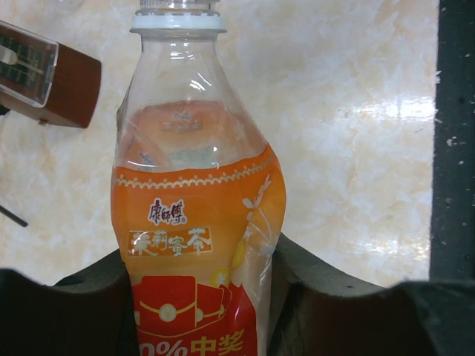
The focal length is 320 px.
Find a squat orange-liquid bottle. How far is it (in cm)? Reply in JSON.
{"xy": [195, 215], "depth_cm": 8.4}
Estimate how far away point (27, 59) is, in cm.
34.7
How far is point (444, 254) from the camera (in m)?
0.267
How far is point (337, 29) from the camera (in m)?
0.319
